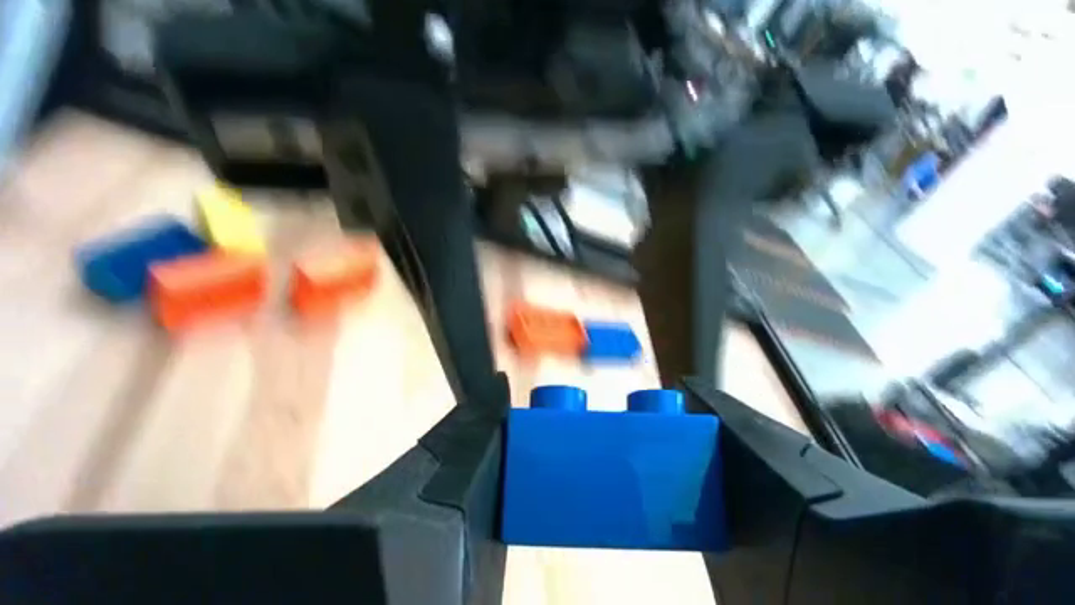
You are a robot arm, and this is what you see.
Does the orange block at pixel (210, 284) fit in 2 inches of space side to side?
Yes.

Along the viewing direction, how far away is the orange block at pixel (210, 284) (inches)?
13.4 inches.

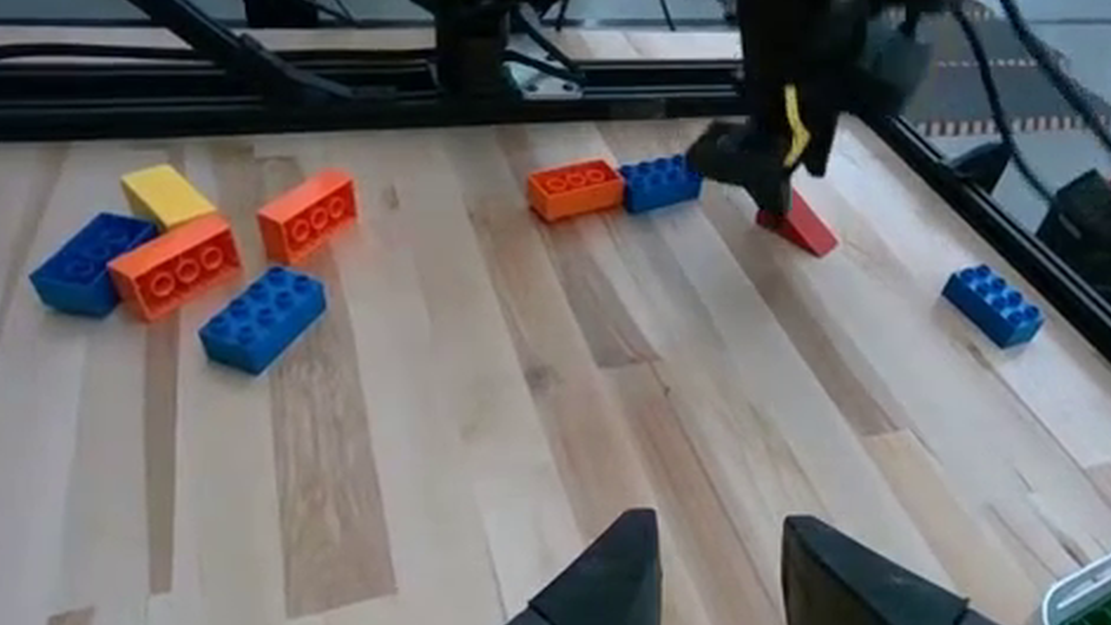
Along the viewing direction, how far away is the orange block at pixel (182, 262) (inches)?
16.9 inches.

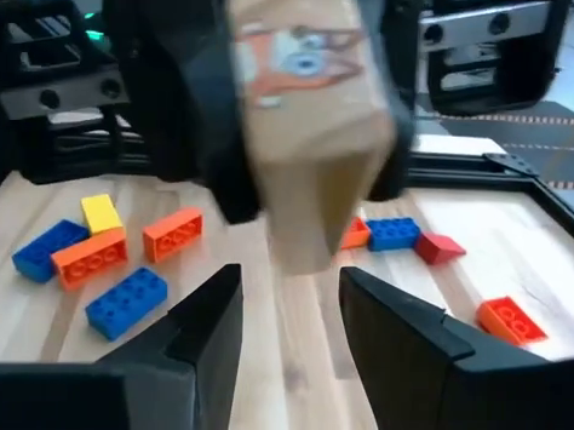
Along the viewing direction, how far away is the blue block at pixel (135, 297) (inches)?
13.3 inches.

